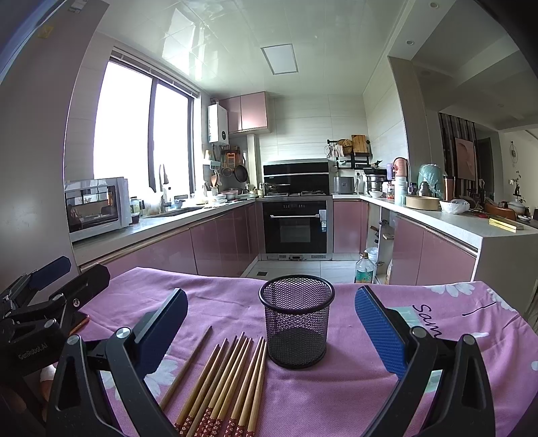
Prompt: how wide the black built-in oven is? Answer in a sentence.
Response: The black built-in oven has a width of 2.4 feet.

